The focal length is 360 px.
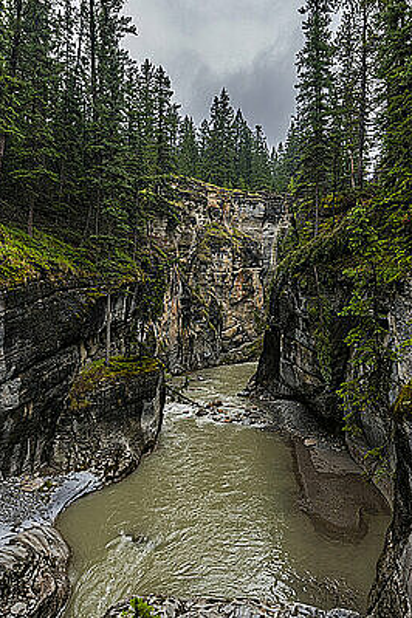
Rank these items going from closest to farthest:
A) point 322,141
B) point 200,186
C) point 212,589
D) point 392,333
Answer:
1. point 212,589
2. point 392,333
3. point 322,141
4. point 200,186

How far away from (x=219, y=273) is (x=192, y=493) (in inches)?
1163

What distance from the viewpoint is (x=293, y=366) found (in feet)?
71.6

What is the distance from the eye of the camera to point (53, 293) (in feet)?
47.1

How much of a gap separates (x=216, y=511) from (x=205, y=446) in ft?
17.2

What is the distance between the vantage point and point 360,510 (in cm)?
1160

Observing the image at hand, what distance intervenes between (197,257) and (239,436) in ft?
77.2

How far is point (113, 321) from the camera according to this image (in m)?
19.2

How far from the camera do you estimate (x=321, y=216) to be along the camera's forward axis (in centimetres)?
2475

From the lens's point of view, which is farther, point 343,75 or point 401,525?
point 343,75

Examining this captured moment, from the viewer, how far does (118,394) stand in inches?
595

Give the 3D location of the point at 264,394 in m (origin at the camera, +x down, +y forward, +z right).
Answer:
(6.21, 26.15, 4.26)

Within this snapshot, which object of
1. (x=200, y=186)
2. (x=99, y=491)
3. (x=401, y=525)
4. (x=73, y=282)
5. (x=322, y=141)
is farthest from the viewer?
(x=200, y=186)

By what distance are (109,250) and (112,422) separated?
24.9ft

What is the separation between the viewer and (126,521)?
38.0 ft

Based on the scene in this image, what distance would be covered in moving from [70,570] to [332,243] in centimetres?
1575

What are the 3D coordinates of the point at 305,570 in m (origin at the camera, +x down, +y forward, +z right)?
(6.84, 9.28, 2.62)

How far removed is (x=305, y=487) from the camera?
13.3 m

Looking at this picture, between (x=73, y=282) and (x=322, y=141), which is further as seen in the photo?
(x=322, y=141)

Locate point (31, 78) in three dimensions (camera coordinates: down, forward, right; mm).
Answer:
(-11885, 19286, -8947)

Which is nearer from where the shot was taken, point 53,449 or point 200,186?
point 53,449

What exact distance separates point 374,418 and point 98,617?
10.4 m

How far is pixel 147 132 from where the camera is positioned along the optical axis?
26783 millimetres
